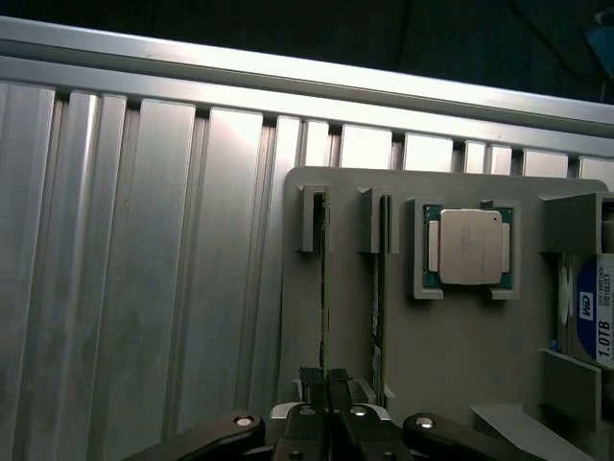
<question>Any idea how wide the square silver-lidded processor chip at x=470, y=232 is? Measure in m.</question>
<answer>0.037 meters</answer>
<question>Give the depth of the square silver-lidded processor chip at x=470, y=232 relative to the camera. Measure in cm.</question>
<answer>21.4 centimeters</answer>
